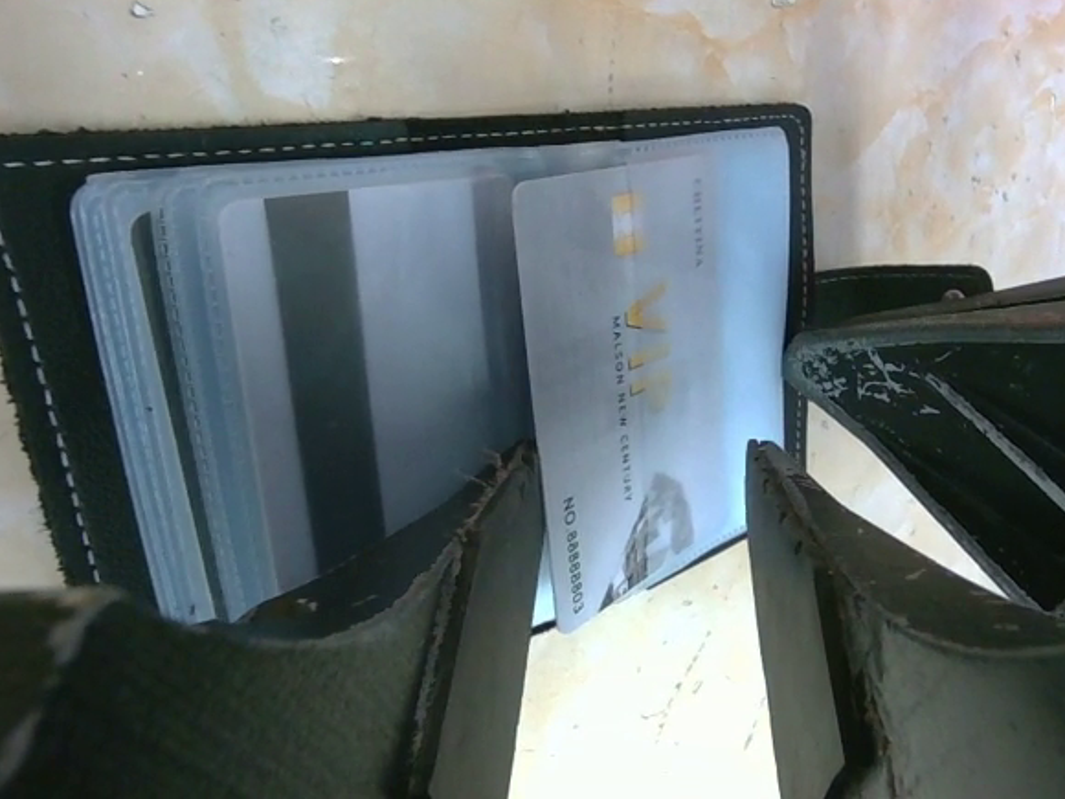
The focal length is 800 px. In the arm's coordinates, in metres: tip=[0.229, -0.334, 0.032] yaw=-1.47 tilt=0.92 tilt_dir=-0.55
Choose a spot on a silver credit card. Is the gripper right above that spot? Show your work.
Silver credit card: at (639, 377)
Where the gripper would land: (615, 450)
Gap right in the picture ≈ 0.007 m
Gap up in the picture ≈ 0.014 m
Picture right, in the arm's axes = (cos(yaw), sin(yaw)) = (cos(-1.47), sin(-1.47)) = (0.101, -0.995)
Picture up, in the arm's axes = (-sin(yaw), cos(yaw)) = (0.995, 0.101)
Move = gap right · picture right + gap up · picture up = 0.007 · (0.101, -0.995) + 0.014 · (0.995, 0.101) = (0.015, -0.006) m
Target = tip + move = (0.229, -0.334) + (0.015, -0.006) = (0.244, -0.340) m
Distance to move = √(0.015² + (-0.006)²) = 0.016 m
Lined up (within 0.02 m)? 0.016 < 0.02, so yes
